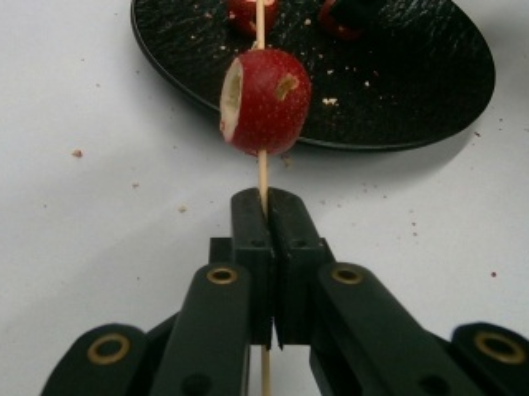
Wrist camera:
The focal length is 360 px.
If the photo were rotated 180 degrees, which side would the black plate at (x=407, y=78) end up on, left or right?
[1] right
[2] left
2
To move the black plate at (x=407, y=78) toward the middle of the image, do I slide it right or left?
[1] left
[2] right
1
